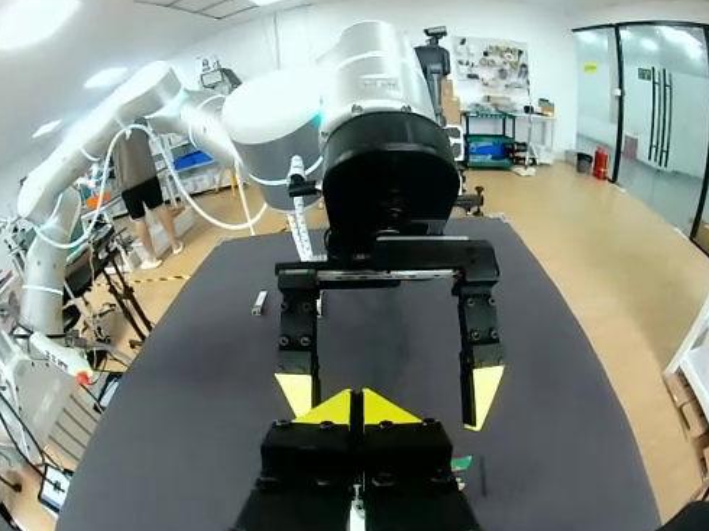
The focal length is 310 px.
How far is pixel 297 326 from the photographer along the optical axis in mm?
173

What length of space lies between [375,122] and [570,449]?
0.32 m

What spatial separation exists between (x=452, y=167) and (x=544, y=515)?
11.10 inches

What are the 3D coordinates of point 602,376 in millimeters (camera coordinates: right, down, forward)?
(291, 127, 253)

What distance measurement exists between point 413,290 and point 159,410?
0.41 m

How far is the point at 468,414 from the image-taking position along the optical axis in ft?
0.49

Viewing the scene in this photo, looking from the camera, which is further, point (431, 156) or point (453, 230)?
point (453, 230)

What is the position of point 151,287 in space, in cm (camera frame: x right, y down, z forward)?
(-170.2, 15.5, 214.5)

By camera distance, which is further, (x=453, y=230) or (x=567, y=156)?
(x=567, y=156)

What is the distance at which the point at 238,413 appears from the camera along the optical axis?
305mm

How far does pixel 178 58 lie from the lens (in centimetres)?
307.3

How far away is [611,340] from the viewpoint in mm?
1046

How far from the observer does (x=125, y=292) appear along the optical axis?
4.058ft

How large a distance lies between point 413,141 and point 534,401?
0.29 m

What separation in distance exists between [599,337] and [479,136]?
9.835 ft

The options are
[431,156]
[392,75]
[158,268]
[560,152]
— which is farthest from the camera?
[560,152]

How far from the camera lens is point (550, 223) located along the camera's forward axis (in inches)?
81.26

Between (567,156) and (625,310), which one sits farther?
(567,156)

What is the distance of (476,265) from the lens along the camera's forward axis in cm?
17.2

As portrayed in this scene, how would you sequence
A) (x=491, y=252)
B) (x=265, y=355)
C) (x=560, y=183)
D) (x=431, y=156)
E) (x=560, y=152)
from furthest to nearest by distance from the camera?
(x=560, y=152) > (x=560, y=183) > (x=265, y=355) > (x=491, y=252) > (x=431, y=156)

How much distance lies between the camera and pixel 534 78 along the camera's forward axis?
2.99 m

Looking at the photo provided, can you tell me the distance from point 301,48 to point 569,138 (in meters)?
3.85

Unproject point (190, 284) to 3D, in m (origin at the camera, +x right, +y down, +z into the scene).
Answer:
(-0.342, 0.035, 0.571)
